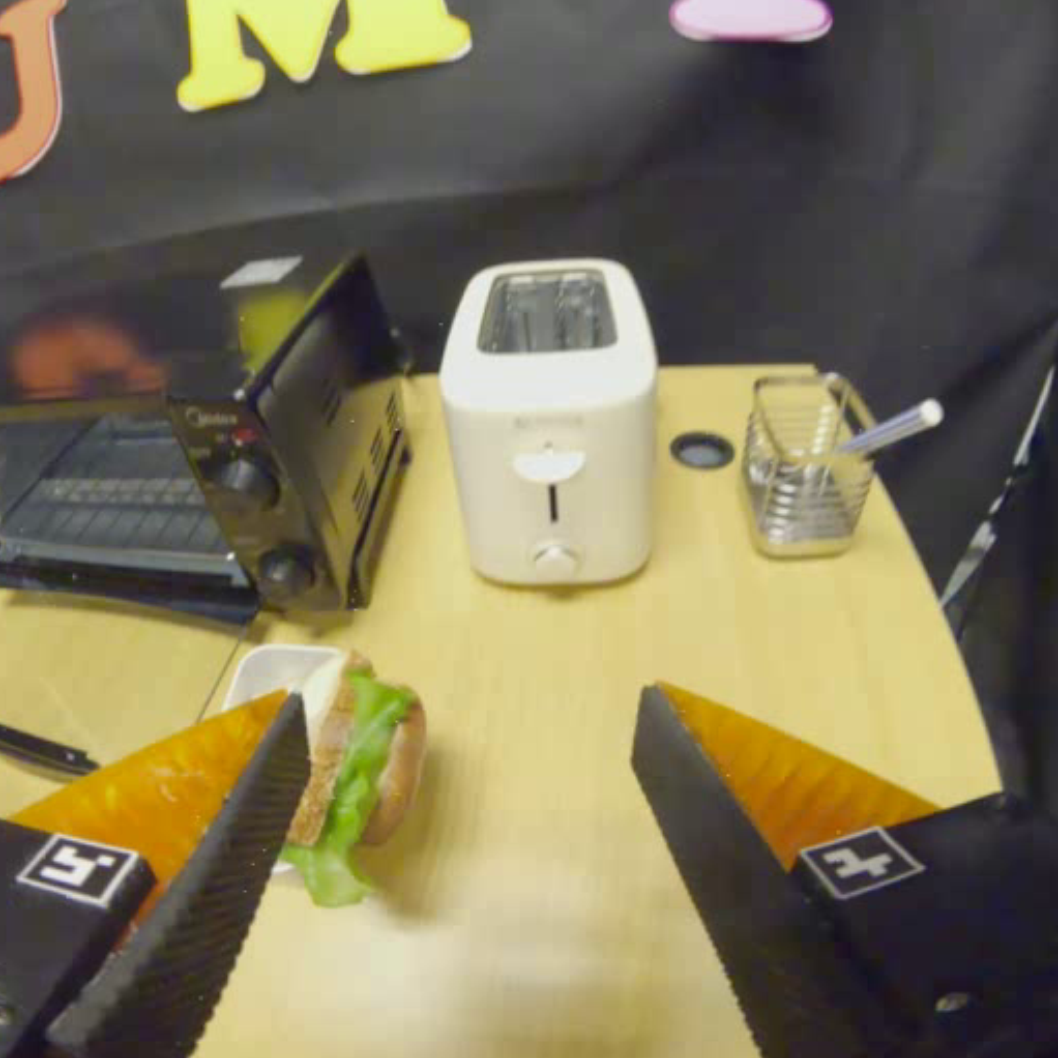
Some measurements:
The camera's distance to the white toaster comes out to 36 cm.
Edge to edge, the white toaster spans 12 cm.
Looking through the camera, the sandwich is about 23 cm away.
